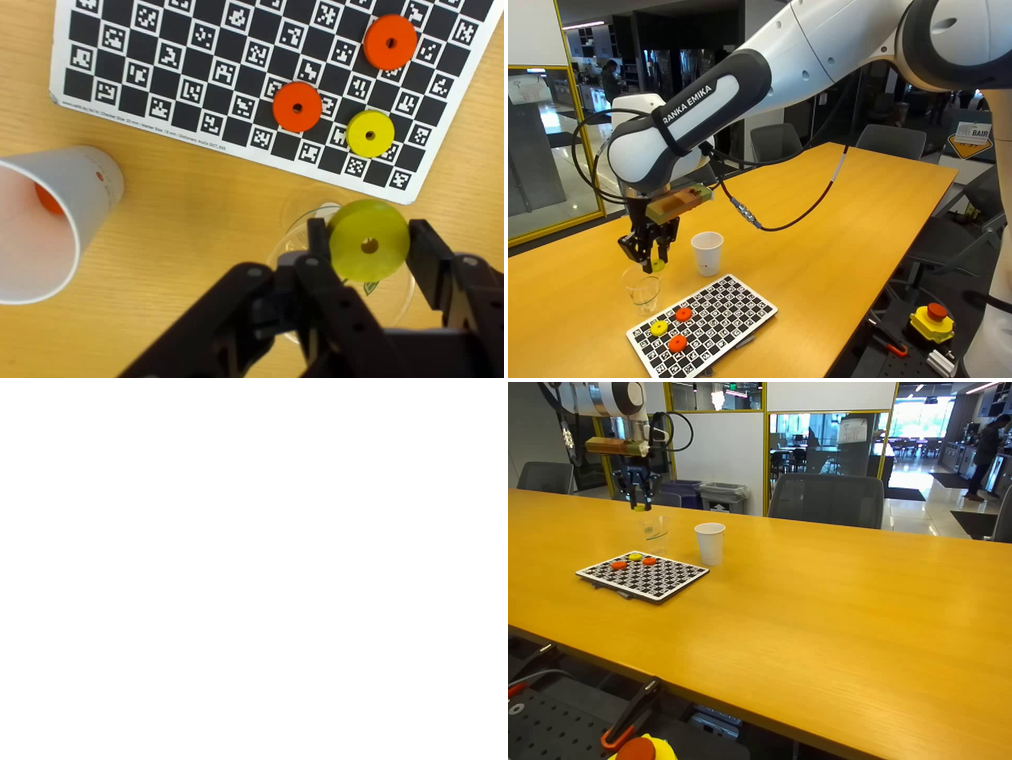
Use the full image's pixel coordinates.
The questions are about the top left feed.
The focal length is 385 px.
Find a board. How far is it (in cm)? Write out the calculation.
Location: (171, 89)
Edges: (55, 102), (460, 102)
Span in pixels = 460 − 55 = 405 px
Actual span ≈ 30.8 cm
Distance = focal length × actual span ÷ span in pixels = 385 × 30.8 ÷ 405 = 29.3 cm
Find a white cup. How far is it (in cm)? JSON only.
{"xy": [85, 175], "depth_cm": 25.3}
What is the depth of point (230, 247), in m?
0.342
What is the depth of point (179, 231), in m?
0.335
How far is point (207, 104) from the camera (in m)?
0.294
